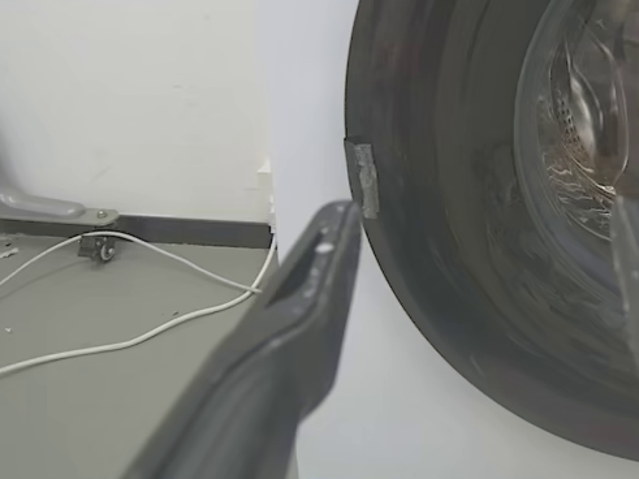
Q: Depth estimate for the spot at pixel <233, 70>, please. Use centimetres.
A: Its depth is about 110.9 centimetres.
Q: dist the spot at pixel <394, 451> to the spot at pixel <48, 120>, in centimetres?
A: Close to 94.9 centimetres.
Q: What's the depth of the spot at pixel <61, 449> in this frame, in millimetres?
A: The camera is 934 millimetres from the spot at pixel <61, 449>.
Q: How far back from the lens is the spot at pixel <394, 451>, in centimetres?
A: Estimated at 57.3 centimetres.
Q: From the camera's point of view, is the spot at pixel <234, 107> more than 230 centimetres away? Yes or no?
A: No.
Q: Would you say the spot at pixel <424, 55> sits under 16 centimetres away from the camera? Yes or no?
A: No.
